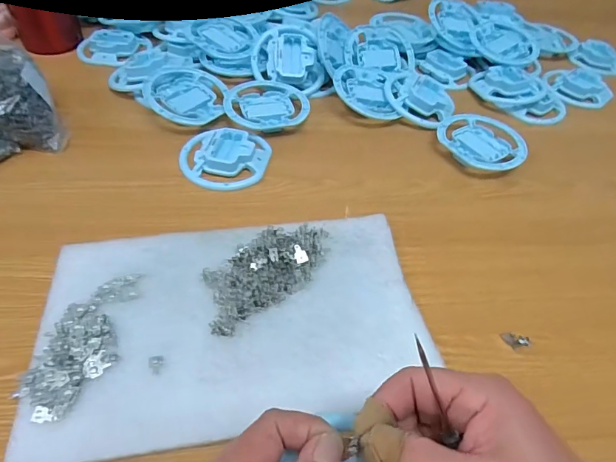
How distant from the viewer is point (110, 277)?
14.46 inches

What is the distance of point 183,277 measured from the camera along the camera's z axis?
0.37 meters

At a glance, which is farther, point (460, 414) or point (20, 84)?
point (20, 84)

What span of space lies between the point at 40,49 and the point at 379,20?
531 millimetres

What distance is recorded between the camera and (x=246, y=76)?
0.60 m

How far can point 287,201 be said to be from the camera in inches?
17.97

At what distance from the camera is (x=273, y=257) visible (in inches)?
15.22

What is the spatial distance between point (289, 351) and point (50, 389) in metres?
0.17

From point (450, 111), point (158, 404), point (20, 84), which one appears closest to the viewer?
point (158, 404)

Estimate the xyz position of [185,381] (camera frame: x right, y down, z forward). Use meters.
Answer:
(-0.091, 0.111, 0.315)

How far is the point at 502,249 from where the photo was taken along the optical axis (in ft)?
1.45

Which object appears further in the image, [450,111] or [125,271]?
[450,111]

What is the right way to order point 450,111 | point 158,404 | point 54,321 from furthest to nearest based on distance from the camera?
point 450,111 > point 54,321 > point 158,404

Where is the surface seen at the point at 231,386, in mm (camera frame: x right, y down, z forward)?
(-56, 115, 315)

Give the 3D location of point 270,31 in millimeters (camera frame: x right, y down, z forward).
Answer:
(-53, -282, 603)

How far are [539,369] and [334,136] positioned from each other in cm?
34.4

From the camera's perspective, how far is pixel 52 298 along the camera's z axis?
1.158 feet

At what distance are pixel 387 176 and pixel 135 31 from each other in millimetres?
474

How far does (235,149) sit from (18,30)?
423 mm

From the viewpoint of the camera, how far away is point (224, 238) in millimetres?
406

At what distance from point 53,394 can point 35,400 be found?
0.038 feet

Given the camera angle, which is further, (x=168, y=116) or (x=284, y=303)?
(x=168, y=116)

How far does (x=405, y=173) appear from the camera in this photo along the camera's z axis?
1.655ft
